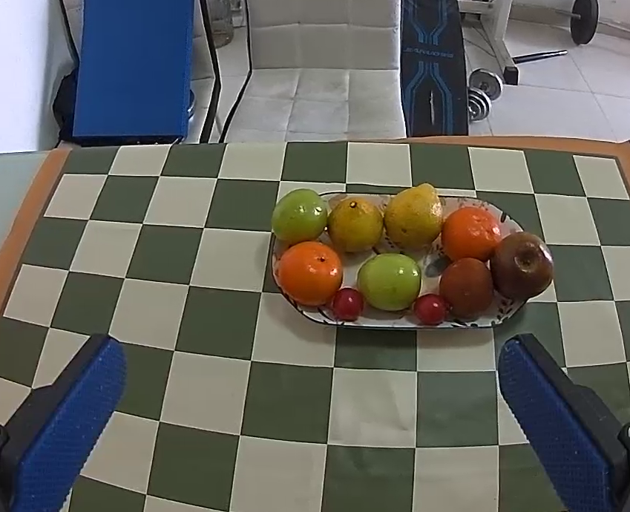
- Give me the depth of the oval plate at (385,322). No need to be exact.
- 420 mm
- Find the distance between the spot at (413,42) and the camera. No need to be exact.
- 1571 mm
- Looking at this photo, is the spot at (249,65) or the spot at (522,76) farther from where the picture was taken?
- the spot at (522,76)
- Checking: how far is the spot at (194,297) from my camera right now? No need to be exact.
- 465 mm
- Where along the depth axis is the spot at (500,225), counting from the camera? No need to be exact.
- 469 mm
- Need the closer of the spot at (604,309) and the spot at (617,35) to the camera.
- the spot at (604,309)
- How much is the distance from the oval plate at (385,322) to the spot at (617,35)? No need to be exact.
- 2603 mm
